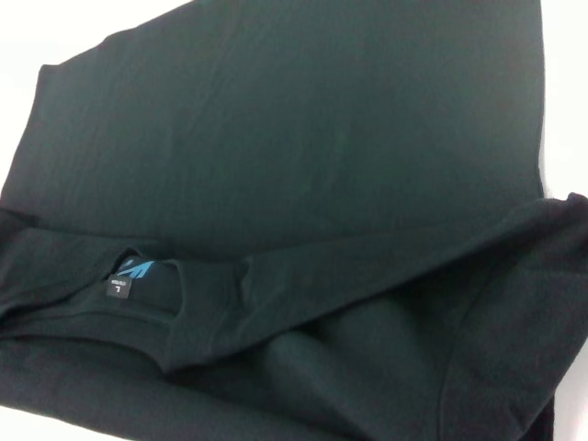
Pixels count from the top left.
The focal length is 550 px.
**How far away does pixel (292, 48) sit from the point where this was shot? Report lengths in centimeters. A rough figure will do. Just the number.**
41

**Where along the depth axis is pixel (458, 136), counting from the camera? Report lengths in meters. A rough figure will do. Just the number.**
0.31

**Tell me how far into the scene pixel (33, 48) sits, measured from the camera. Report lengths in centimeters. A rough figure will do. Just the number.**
70

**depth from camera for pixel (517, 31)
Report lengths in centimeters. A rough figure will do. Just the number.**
32

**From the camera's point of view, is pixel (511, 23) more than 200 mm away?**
yes

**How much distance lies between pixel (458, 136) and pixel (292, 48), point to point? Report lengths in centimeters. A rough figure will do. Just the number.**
16

